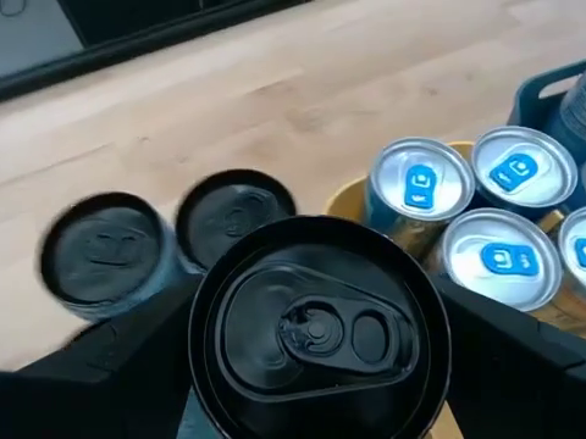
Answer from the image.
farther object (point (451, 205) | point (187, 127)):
point (187, 127)
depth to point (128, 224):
168 mm
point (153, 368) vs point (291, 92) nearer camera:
point (153, 368)
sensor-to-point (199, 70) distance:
442 mm
